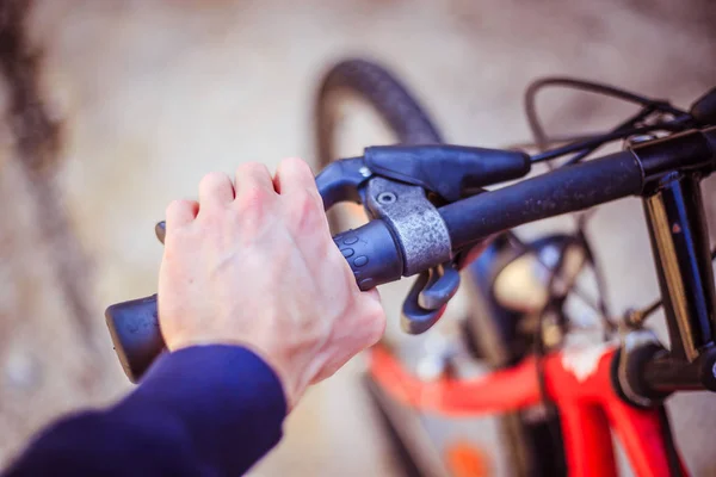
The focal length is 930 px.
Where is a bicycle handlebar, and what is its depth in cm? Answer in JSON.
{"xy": [543, 198], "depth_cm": 45.2}
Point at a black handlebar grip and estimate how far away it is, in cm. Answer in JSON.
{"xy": [143, 311], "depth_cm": 40.5}
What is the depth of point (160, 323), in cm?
40.4
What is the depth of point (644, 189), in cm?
46.7
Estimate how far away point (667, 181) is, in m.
0.460
